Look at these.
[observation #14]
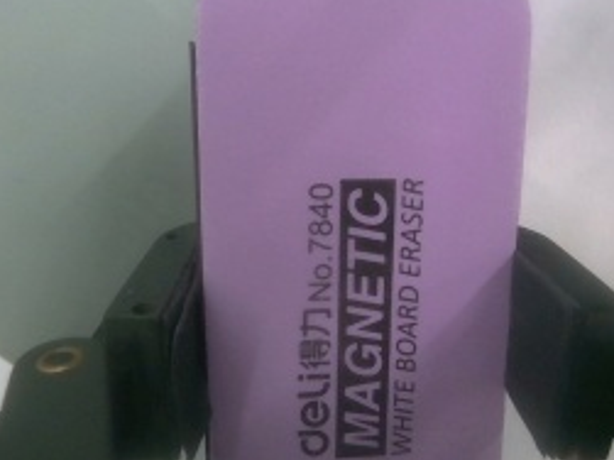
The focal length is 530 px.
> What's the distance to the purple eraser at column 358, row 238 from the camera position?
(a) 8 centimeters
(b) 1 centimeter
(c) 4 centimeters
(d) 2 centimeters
(a)
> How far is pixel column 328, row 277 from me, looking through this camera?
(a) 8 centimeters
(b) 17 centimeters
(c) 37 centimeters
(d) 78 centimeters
(a)
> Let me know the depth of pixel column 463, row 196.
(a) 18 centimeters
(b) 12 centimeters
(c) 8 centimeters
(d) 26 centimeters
(c)
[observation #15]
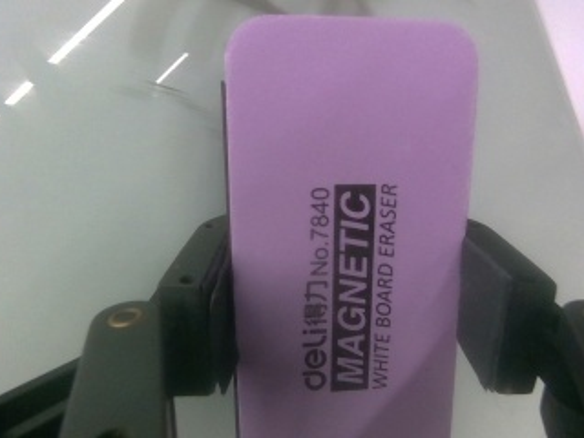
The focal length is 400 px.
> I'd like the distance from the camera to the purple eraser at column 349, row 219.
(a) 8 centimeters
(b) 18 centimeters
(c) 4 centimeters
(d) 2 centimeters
(a)
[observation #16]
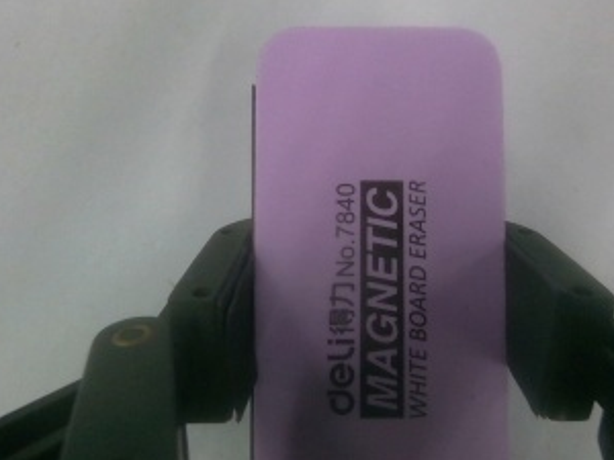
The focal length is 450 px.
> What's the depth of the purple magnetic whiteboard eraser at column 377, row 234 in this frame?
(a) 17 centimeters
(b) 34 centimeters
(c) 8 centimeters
(c)
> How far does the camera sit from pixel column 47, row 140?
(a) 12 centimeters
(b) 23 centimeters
(a)
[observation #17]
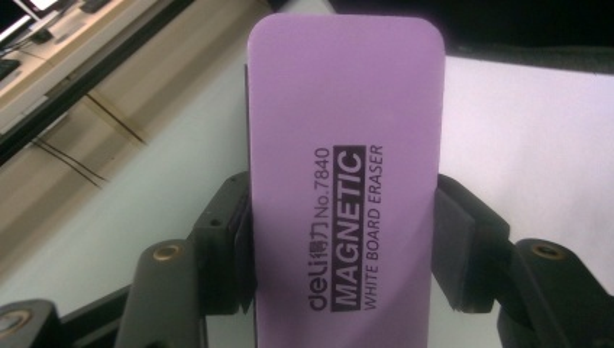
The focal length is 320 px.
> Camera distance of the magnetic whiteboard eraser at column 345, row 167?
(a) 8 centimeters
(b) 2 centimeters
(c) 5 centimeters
(a)
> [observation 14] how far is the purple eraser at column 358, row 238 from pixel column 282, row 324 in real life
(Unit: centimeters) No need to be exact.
2 centimeters.
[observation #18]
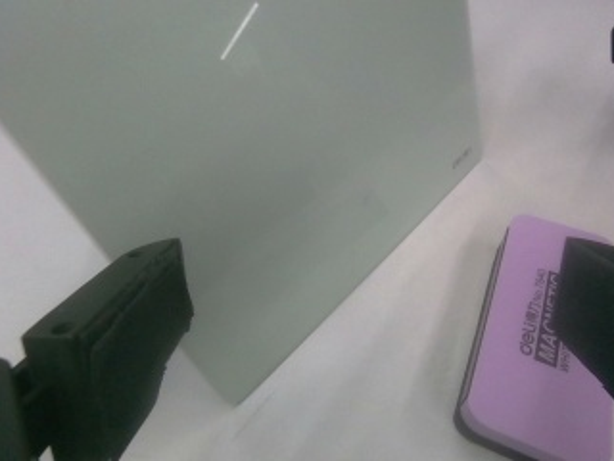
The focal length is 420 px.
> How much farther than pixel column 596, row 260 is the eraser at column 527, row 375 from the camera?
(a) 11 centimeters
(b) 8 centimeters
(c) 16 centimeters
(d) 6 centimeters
(b)
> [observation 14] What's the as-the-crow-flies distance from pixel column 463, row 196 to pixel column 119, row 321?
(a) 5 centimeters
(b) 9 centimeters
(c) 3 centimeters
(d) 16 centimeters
(a)
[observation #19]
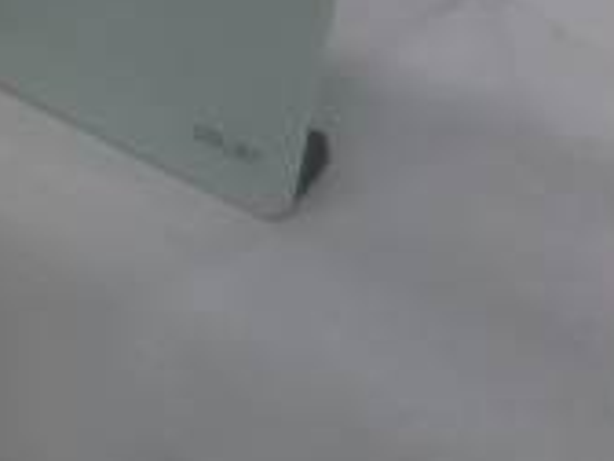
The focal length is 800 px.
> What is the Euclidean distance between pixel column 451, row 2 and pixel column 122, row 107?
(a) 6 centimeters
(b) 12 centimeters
(b)
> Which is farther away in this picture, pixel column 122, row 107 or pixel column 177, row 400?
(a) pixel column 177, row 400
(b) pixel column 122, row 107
(b)
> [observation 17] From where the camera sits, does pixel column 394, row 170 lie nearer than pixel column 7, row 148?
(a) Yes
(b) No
(a)
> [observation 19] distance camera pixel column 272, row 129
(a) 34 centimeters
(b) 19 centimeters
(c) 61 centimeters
(b)
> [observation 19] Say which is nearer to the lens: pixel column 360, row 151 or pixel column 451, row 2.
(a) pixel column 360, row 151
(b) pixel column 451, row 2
(a)
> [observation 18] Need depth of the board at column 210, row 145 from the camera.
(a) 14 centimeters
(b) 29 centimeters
(a)
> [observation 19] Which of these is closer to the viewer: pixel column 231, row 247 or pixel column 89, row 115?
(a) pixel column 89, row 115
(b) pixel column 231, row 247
(b)
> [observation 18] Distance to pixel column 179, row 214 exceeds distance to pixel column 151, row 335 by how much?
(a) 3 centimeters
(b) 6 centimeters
(b)
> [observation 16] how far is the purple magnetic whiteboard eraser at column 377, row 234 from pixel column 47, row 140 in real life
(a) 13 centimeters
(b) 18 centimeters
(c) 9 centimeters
(c)
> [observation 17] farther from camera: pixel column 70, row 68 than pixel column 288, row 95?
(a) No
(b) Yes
(b)
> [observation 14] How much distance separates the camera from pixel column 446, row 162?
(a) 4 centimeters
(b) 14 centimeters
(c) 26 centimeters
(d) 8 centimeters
(d)
